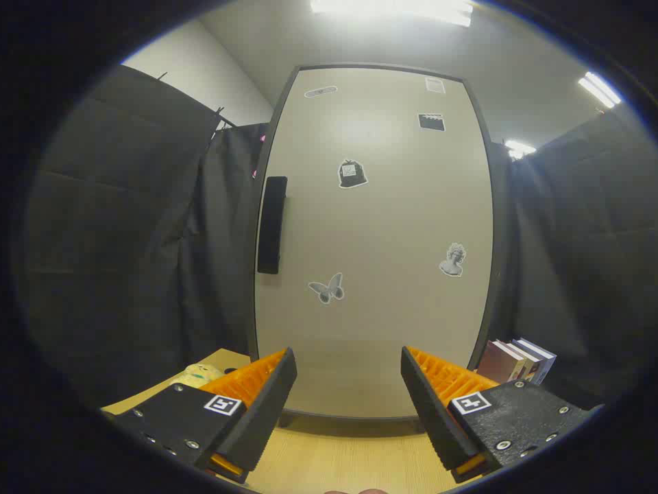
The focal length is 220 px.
Would you say the spot at pixel 194,233 sits under 20 inches away from the camera? (yes/no) no
How far away does the spot at pixel 248,300 sit from the point where this was shot? Measure in inches. 12.4 inches
What's the range from the camera to the spot at pixel 365,295? Measure in inches. 11.6 inches
